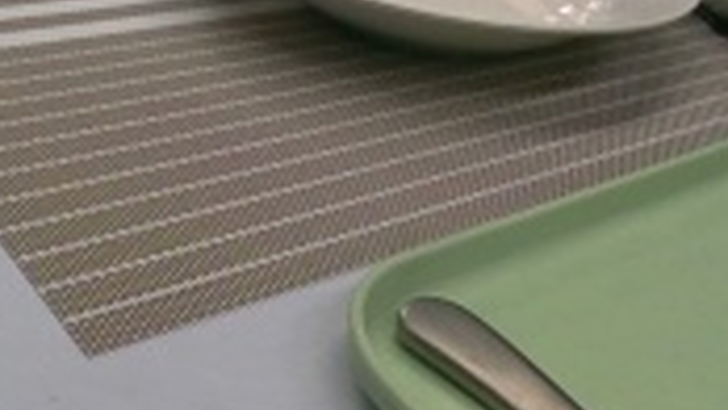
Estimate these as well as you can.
Along the camera's viewing axis, the spot at (x=537, y=98) is 35 cm out.
The estimated distance from the spot at (x=537, y=98) to the spot at (x=667, y=311) is 13 cm.
From the viewpoint of this photo, the spot at (x=667, y=311) is 25 cm away.
The depth at the spot at (x=253, y=181) is 26 cm.
In this image, the depth of the spot at (x=713, y=165) is roughly 31 cm.
The camera is separated from the spot at (x=533, y=311) by 23 cm.
